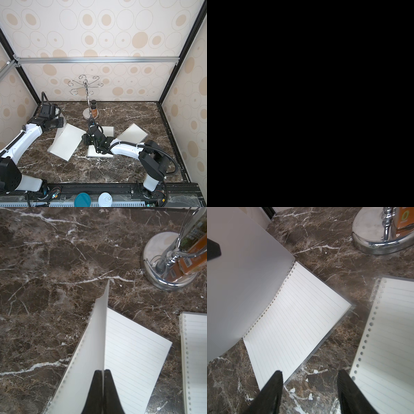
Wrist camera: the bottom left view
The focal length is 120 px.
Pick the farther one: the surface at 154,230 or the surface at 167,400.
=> The surface at 154,230
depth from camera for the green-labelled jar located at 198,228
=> 23.3 cm
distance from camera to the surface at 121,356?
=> 25.8 cm
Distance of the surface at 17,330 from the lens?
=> 25.9 cm
